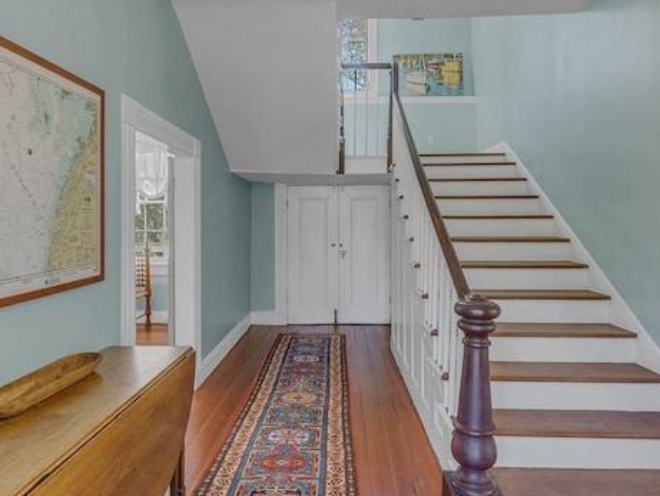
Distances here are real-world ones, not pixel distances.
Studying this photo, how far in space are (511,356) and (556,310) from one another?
0.50m

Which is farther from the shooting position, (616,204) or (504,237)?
(504,237)

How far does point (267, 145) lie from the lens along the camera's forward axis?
3.83m

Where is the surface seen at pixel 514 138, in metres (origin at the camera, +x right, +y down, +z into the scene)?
(1.83, -1.09, 4.12)

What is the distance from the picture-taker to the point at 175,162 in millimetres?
3029

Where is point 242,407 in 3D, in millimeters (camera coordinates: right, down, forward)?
(-592, 1076, 2859)

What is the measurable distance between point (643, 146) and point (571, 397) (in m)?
1.40

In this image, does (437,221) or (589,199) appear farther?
(589,199)

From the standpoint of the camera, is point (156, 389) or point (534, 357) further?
point (534, 357)

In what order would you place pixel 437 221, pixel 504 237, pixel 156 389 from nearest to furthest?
pixel 156 389
pixel 437 221
pixel 504 237

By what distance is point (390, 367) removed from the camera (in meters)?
3.69

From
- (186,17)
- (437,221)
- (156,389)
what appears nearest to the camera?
(156,389)

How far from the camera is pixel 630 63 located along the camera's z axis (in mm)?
2365

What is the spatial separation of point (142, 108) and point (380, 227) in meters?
3.48

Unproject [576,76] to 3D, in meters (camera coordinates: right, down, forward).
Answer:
(1.75, -1.22, 2.94)

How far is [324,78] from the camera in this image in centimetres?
307

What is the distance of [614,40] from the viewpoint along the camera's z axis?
2.50 meters

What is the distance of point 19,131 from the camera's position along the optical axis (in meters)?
1.29

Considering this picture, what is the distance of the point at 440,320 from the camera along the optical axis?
2218mm

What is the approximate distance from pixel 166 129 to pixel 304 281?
3.11m

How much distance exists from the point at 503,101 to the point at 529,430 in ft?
11.8

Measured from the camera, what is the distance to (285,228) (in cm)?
526

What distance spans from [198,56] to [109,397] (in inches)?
96.3
